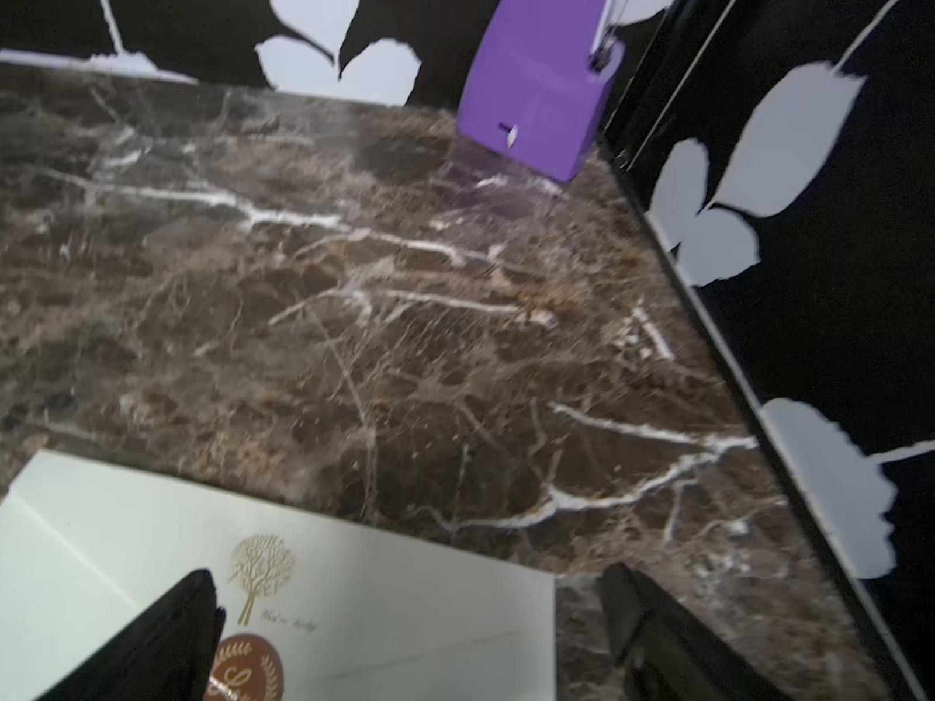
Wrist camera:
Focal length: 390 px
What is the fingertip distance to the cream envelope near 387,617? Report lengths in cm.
7.0

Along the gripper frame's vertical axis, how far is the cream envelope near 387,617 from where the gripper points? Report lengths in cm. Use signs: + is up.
-6.2

